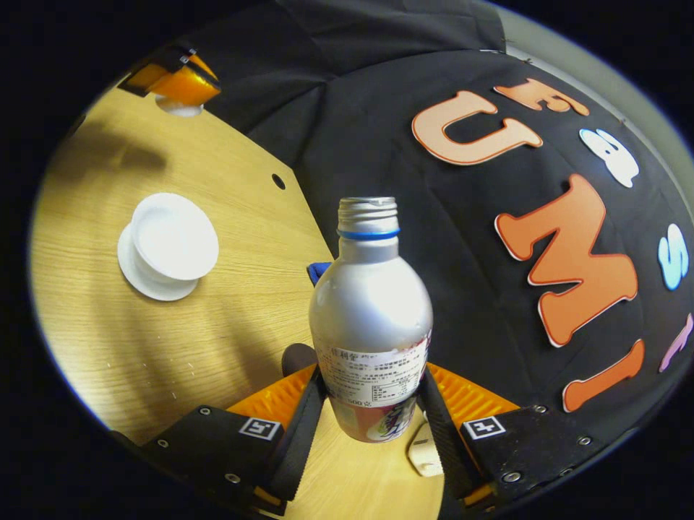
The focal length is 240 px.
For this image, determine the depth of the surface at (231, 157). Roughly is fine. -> about 39 cm
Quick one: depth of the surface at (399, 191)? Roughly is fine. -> about 49 cm
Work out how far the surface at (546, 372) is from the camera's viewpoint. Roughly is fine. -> about 29 cm
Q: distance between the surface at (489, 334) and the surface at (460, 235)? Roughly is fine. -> about 23 cm
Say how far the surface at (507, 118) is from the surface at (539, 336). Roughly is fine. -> about 56 cm
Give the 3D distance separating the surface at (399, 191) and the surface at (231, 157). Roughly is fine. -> about 38 cm
